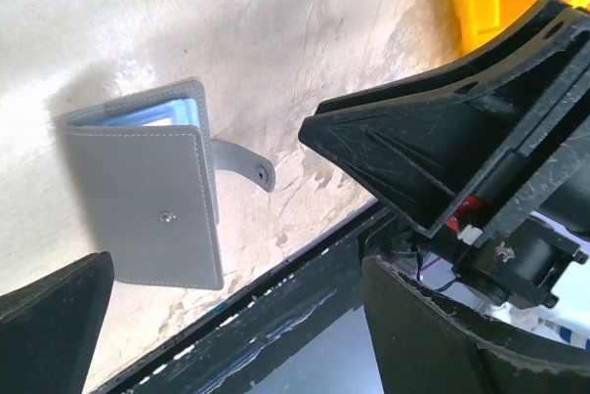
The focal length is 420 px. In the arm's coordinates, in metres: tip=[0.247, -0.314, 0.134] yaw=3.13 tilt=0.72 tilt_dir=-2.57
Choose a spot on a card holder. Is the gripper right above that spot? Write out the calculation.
Card holder: at (143, 152)
Where the gripper would land: (133, 174)
Offset right in the picture ≈ 0.005 m
Offset up in the picture ≈ 0.013 m
Picture right, in the arm's axes = (cos(yaw), sin(yaw)) = (cos(3.13), sin(3.13)) = (-1.000, 0.012)
Picture up, in the arm's axes = (-sin(yaw), cos(yaw)) = (-0.012, -1.000)
Move = offset right × picture right + offset up × picture up = 0.005 × (-1.000, 0.012) + 0.013 × (-0.012, -1.000) = (-0.005, -0.013) m
New position = tip + move = (0.247, -0.314) + (-0.005, -0.013) = (0.242, -0.327) m
Distance to move = √((-0.005)² + (-0.013)²) = 0.014 m
Lined up (within 0.02 m)? 0.014 < 0.02, so yes
